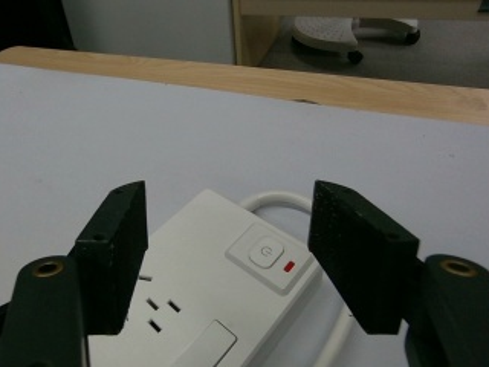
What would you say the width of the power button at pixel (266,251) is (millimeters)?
16 mm.
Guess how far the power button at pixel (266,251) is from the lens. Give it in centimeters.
17.3 cm.
